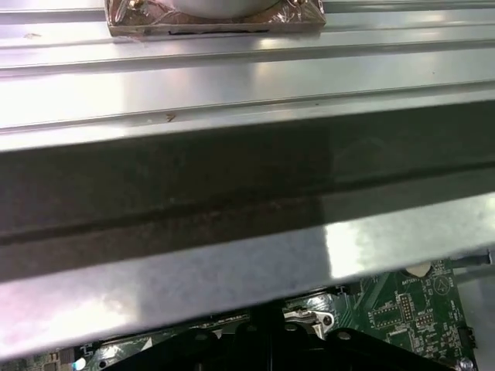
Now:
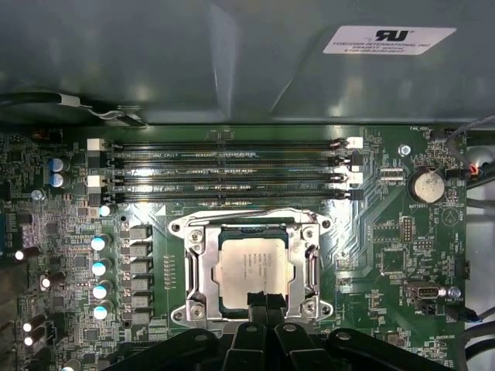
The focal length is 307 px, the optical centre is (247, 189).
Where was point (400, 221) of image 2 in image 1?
[397, 300]
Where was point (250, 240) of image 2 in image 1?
hidden
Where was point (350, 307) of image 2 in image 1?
out of view
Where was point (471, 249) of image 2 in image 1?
[467, 311]
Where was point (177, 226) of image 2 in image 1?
hidden
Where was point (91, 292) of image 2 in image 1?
out of view
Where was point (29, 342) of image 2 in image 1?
out of view
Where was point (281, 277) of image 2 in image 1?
out of view
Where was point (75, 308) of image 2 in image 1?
out of view
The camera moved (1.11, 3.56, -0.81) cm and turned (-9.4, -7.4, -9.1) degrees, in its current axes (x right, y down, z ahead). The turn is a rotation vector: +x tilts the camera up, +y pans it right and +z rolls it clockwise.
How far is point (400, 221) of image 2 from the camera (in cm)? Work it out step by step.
In image 1: (397, 300)
Lens distortion: small
Corrected for the turn = (397, 300) rotated by (9.4, 7.4, 9.1) degrees = (424, 277)
Shift in y = 277 - 221 = 56 px
Pixels from centre = 277 - 189 = 88 px
Depth = (focal length * move down - pixels from centre * move ahead) / shift = (307 * 3.56 - 88 * (-0.81)) / 56 = (1092.92 - (-71.28)) / 56 = 1164.2 / 56 = 20.8 cm
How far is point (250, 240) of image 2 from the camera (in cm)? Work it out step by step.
In image 1: hidden, so can't triangulate
Depth ~ 18.7 cm
